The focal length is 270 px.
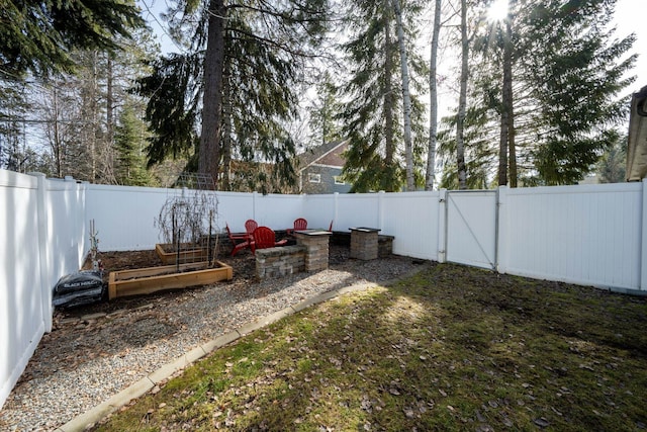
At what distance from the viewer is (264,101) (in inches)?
396

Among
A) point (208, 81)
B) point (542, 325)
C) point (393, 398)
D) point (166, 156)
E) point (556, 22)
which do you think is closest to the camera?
point (393, 398)

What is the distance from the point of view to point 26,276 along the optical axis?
223cm

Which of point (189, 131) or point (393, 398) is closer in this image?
point (393, 398)

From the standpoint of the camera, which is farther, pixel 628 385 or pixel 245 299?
pixel 245 299

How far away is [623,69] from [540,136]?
2001 millimetres

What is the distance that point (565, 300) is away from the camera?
390 centimetres

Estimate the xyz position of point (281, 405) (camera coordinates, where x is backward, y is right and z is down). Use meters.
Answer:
(-1.91, -0.30, 1.35)

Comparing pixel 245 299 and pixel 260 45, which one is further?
pixel 260 45

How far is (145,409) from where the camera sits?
6.03 ft

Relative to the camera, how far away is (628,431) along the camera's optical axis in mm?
1726

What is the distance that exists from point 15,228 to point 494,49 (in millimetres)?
9797

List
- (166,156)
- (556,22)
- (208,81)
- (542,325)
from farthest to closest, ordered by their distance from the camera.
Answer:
(166,156) > (208,81) > (556,22) > (542,325)

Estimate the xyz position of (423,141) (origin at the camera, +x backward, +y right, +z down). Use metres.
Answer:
(-10.44, 3.88, -2.91)

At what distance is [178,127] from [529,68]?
10856 mm

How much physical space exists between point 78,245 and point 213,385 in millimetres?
4611

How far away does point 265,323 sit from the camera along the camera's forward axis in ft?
10.4

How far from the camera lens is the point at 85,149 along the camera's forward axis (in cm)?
1081

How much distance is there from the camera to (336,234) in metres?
8.53

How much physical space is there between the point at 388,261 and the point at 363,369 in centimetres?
427

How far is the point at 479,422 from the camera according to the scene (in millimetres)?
1798

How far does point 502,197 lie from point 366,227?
3.59 meters

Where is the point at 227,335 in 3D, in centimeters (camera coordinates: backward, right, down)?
(-286, -102, 127)
